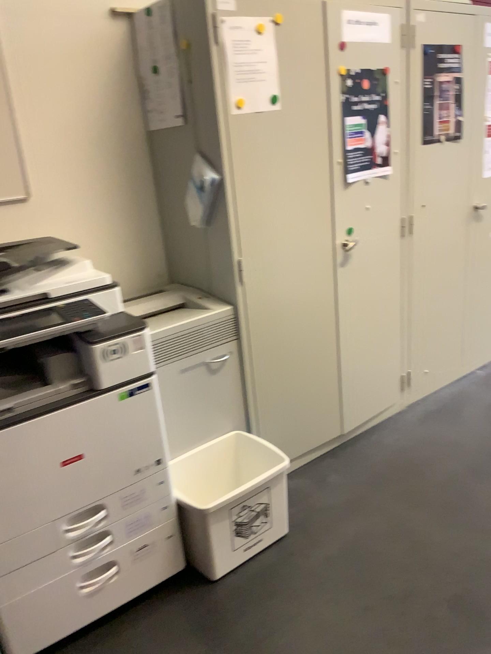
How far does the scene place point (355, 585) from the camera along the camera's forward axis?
5.79 ft

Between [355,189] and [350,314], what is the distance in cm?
54

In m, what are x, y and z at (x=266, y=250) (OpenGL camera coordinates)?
(0.08, 0.27, -2.07)

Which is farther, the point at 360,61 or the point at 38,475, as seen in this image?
the point at 360,61

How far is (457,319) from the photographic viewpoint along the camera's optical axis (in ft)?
9.63

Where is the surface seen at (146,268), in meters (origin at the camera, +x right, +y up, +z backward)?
(-0.42, 0.22, -2.32)

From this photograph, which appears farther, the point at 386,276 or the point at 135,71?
the point at 386,276

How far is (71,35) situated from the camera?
6.44 feet

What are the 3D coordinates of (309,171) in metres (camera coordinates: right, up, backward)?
(0.25, 0.58, -2.11)

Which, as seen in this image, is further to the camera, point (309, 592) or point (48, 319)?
point (309, 592)

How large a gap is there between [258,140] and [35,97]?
803 millimetres

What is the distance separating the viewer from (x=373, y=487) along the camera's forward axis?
2.23m

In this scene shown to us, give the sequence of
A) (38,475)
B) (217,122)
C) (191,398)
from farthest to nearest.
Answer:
1. (191,398)
2. (217,122)
3. (38,475)

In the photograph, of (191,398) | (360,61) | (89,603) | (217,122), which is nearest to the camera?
(89,603)

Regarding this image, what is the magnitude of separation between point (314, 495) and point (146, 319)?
1.01 m

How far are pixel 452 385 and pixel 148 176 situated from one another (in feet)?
6.66

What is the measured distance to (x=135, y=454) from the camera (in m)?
1.65

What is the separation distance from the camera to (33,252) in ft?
6.11

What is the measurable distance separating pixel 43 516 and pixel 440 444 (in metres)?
1.76

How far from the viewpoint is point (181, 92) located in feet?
6.61

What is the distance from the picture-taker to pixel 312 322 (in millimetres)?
2295

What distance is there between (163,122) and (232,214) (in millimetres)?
440

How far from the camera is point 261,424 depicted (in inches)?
88.7
